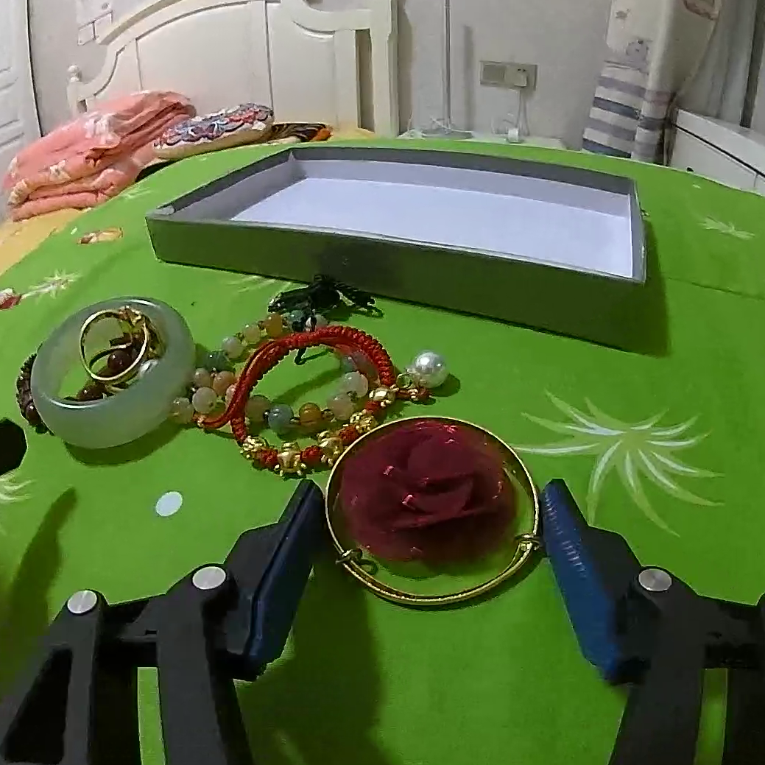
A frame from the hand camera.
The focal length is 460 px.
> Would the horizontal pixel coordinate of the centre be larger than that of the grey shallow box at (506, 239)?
no
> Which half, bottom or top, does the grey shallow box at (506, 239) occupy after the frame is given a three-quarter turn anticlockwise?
bottom
